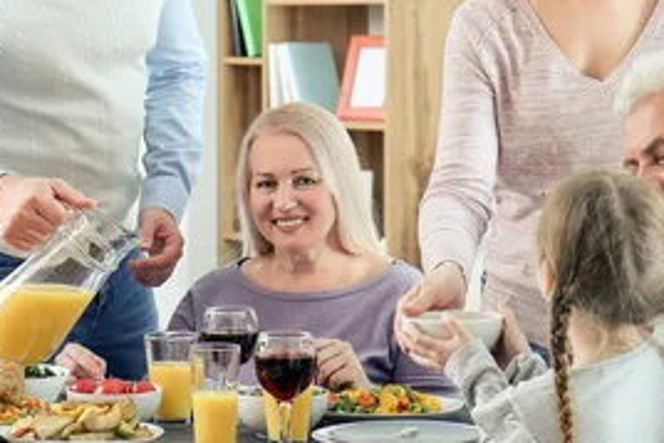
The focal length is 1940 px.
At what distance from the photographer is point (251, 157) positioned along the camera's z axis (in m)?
3.16

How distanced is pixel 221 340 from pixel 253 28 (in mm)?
3894

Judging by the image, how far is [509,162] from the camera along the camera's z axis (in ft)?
8.96

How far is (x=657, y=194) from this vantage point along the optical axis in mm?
2035

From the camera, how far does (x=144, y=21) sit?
3033mm

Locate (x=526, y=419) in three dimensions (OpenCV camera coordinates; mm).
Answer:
(201, 206, 2043)

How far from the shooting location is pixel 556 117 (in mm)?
2672

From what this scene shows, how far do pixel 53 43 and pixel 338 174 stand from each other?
1.74ft

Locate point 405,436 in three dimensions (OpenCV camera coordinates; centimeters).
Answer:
(9, 25, 231)

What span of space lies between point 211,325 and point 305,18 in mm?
3841

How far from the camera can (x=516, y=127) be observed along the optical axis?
2.71m

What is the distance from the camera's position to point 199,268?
636cm

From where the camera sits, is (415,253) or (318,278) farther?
(415,253)

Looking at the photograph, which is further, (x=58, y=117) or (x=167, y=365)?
(x=58, y=117)

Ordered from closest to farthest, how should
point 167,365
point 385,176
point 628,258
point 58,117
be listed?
point 628,258 < point 167,365 < point 58,117 < point 385,176

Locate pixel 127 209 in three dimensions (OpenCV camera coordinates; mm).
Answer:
(-329, -20, 3113)

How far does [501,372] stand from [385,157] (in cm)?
361

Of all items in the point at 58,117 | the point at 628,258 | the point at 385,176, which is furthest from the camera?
the point at 385,176

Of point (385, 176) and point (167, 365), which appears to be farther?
point (385, 176)

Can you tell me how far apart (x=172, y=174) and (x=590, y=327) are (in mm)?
1163

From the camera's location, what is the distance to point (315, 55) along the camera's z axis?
602 cm

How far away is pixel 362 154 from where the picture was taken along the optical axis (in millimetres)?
6045

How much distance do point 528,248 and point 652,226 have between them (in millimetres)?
674
